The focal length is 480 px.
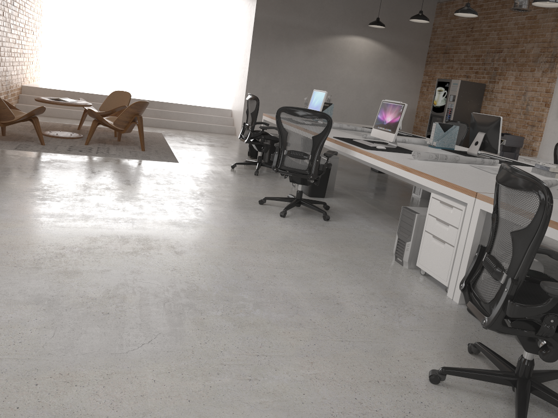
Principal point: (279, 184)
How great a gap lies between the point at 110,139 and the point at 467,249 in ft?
20.9

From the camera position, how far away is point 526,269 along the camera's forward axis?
1927mm

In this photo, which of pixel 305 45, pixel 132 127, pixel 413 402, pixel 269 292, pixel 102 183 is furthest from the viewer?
pixel 305 45

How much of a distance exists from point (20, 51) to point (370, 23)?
23.2 feet

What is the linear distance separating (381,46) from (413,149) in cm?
625

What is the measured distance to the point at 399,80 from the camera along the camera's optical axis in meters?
11.3

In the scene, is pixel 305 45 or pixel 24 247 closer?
pixel 24 247

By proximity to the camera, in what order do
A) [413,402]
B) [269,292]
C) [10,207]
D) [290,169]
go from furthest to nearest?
[290,169]
[10,207]
[269,292]
[413,402]

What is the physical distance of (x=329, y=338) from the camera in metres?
2.59

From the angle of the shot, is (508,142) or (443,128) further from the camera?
(508,142)

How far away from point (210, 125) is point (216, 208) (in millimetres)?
6251

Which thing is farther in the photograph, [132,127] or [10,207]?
[132,127]

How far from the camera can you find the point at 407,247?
3.80 metres

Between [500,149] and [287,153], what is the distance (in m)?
5.30

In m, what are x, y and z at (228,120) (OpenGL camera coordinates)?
(-1.18, 1.49, -11.14)

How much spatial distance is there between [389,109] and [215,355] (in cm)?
365

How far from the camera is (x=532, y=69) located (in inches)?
333

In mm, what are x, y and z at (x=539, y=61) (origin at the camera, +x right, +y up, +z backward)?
(4496, 2129, -8321)

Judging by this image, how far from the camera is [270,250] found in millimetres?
3810

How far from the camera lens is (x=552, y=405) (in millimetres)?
2261

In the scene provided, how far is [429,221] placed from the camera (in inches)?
143

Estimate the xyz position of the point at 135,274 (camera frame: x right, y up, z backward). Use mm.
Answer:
(-902, -565, -3042)

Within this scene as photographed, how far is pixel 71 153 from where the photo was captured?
6.39 meters
